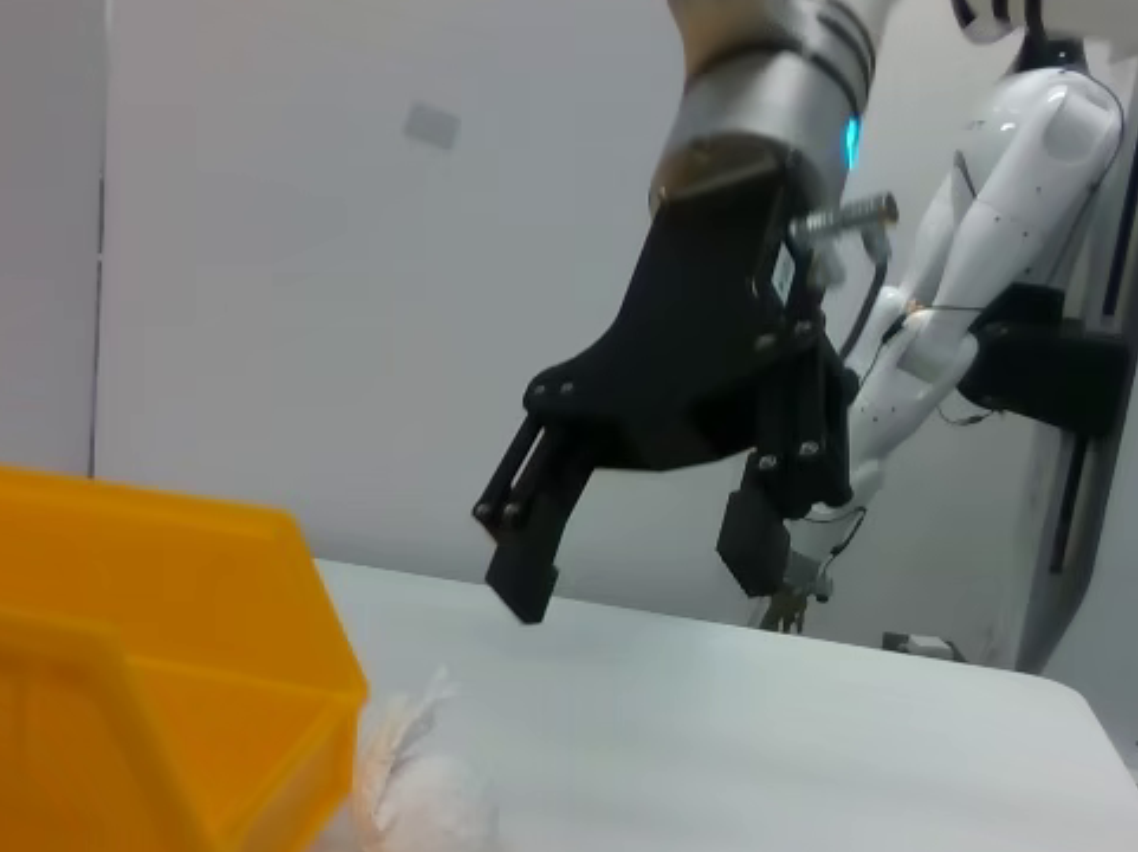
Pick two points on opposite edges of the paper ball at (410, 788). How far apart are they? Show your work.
Physical size ≈ 4.2 cm
Edge pixels: (354, 809), (469, 767)
Size in pixels = √((469 - 354)² + (809 - 767)²) = 122 px
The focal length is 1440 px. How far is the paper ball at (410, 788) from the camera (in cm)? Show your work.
Distance from the camera = focal length × physical size / size in pixels = 1440 × 4.2 / 122 = 49.6 cm
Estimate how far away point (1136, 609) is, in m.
2.021
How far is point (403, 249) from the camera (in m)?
0.864
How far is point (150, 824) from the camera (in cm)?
38.8
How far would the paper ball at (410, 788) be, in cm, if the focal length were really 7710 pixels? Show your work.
Distance from the camera = focal length × physical size / size in pixels = 7710 × 4.2 / 122 = 265.4 cm
